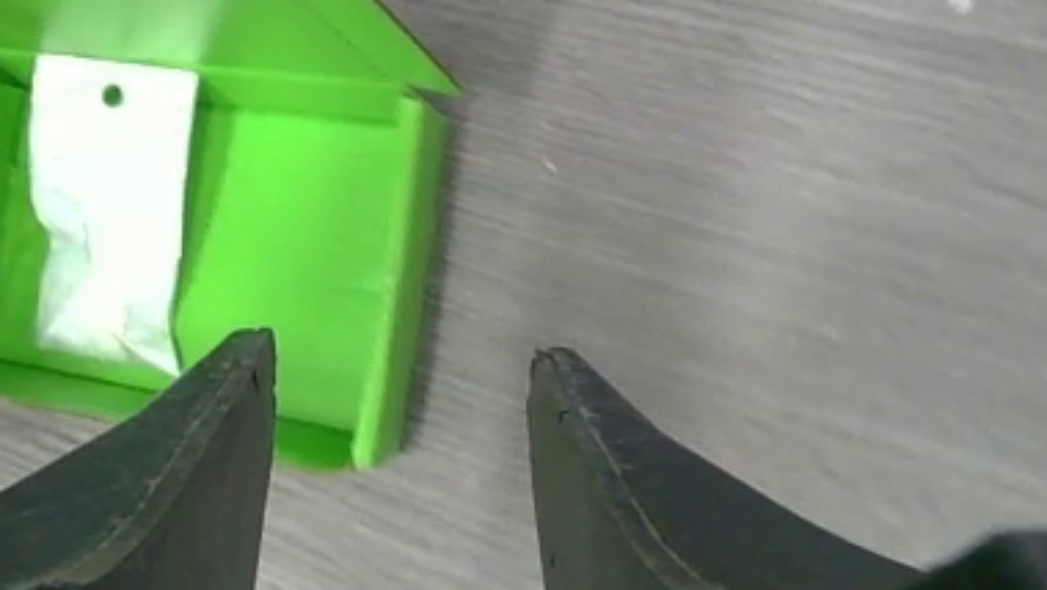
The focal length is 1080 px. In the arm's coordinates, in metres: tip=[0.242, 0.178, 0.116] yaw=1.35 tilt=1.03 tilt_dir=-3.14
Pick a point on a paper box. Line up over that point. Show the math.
Paper box: pixel (318, 130)
Going straight down, the gripper lands at: (562, 363)
Gap right in the image: about -0.060 m
Gap up in the image: about 0.056 m
Image right, in the arm's axes = (cos(yaw), sin(yaw)) = (cos(1.35), sin(1.35)) = (0.219, 0.976)
Image up, in the arm's axes = (-sin(yaw), cos(yaw)) = (-0.976, 0.219)
Move = gap right * image right + gap up * image up = -0.060 * (0.219, 0.976) + 0.056 * (-0.976, 0.219) = (-0.068, -0.046) m
Goal = tip + move = (0.242, 0.178) + (-0.068, -0.046) = (0.174, 0.132) m
Distance to move = sqrt((-0.068)^2 + (-0.046)^2) = 0.082 m
Lined up to begin with (within 0.02 m)? 0.082 >= 0.02, so no
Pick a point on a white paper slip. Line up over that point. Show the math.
White paper slip: pixel (111, 125)
Going straight down, the gripper lands at: (562, 363)
Gap right in the image: about -0.108 m
Gap up in the image: about 0.058 m
Image right, in the arm's axes = (cos(yaw), sin(yaw)) = (cos(1.35), sin(1.35)) = (0.219, 0.976)
Image up, in the arm's axes = (-sin(yaw), cos(yaw)) = (-0.976, 0.219)
Move = gap right * image right + gap up * image up = -0.108 * (0.219, 0.976) + 0.058 * (-0.976, 0.219) = (-0.080, -0.093) m
Goal = tip + move = (0.242, 0.178) + (-0.080, -0.093) = (0.162, 0.085) m
Distance to move = sqrt((-0.080)^2 + (-0.093)^2) = 0.123 m
Lined up to begin with (within 0.02 m)? 0.123 >= 0.02, so no
